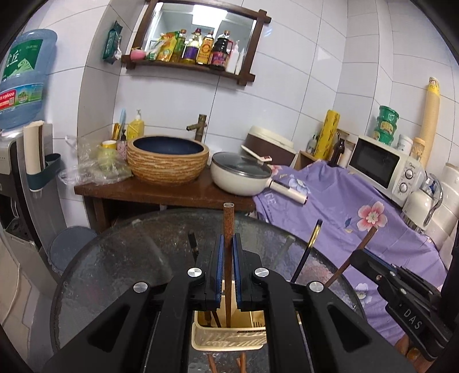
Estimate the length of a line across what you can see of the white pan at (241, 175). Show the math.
Actual size ≈ 40.8 cm
Edges: (210, 166), (300, 193)
Size in the image = √((300 - 210)² + (193 - 166)²) = 94 px
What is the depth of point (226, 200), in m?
0.719
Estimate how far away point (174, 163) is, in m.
0.624
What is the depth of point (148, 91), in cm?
80.0
